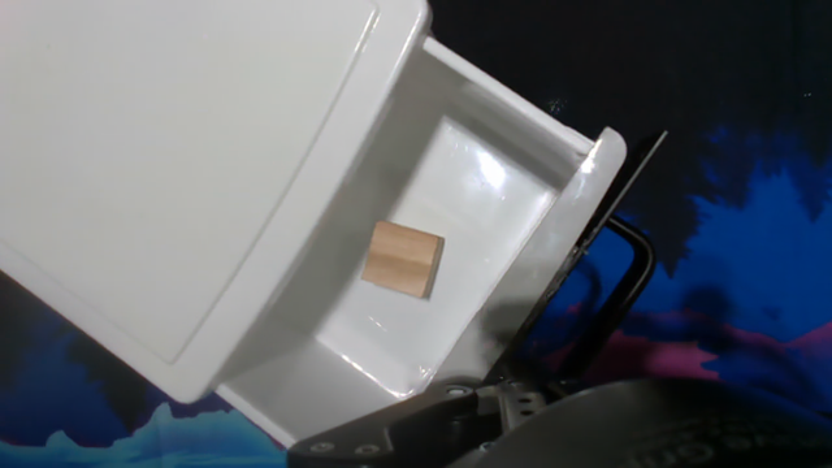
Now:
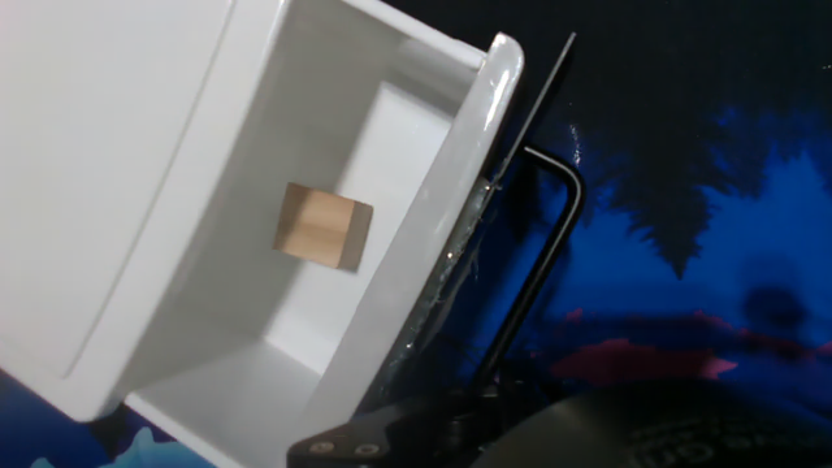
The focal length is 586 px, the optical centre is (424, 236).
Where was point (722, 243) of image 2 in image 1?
[709, 247]
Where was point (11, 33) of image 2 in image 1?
[111, 41]
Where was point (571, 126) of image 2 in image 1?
hidden
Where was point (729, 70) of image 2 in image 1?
[722, 93]
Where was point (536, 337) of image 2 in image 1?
[539, 327]
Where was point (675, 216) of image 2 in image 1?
[669, 222]
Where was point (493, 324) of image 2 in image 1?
hidden
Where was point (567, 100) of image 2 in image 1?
[576, 113]
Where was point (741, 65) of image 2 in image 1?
[733, 89]
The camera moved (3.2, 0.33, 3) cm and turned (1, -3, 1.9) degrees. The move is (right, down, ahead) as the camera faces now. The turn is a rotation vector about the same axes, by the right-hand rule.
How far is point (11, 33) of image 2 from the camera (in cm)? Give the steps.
In image 1: (111, 41)
Lens distortion: small
With the camera's turn undone = (111, 41) rotated by (-1, 3, -1.9) degrees = (145, 67)
Shift in x = 145 - 11 = 134 px
Pixels from centre = 145 - 424 = -279 px
Depth = (focal length * move right - pixels from centre * move ahead) / shift = (586 * 3.2 - (-279) * 3) / 134 = (1875.2 - (-837)) / 134 = 2712.2 / 134 = 20.2 cm
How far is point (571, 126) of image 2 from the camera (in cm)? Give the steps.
In image 1: hidden, so can't triangulate
Depth ~ 34.9 cm
